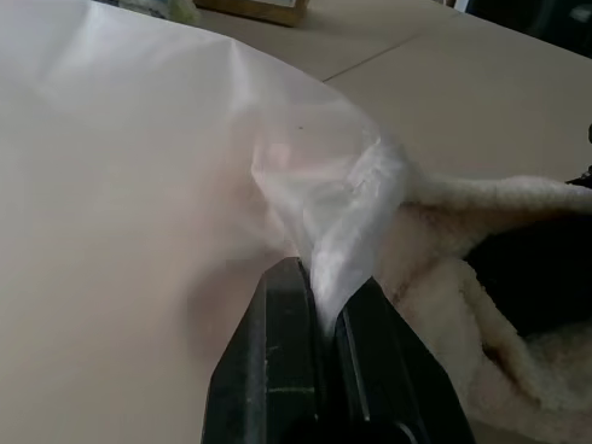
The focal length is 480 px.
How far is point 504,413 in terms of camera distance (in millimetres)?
134

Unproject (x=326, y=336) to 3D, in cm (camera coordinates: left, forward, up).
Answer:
(-0.4, 6.8, -1.6)

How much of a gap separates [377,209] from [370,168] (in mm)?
11

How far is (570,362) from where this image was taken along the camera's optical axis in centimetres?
12.8

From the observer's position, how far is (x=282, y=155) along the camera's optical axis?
4.80 inches

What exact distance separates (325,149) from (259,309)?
0.057 meters

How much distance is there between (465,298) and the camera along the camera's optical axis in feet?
0.405

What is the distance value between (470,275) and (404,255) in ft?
0.066

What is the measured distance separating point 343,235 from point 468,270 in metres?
0.063

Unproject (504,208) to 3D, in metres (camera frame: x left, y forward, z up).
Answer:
(-0.050, 0.119, 0.003)

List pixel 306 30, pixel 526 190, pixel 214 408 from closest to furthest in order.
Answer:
pixel 214 408 → pixel 526 190 → pixel 306 30

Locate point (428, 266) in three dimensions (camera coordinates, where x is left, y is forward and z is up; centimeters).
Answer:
(-3.3, 12.1, -1.1)

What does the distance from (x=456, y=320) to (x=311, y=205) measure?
58mm

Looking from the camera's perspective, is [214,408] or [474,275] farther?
[474,275]

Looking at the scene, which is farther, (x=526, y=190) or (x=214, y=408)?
(x=526, y=190)

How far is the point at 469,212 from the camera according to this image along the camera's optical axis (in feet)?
0.393

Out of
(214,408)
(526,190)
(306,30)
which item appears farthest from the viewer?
(306,30)

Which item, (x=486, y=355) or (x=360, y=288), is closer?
(x=360, y=288)

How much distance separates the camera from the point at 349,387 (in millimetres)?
60

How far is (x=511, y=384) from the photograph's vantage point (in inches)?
5.11

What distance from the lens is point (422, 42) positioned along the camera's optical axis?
50.1 centimetres

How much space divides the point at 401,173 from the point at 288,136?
0.150ft

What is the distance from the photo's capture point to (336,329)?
6.7 centimetres
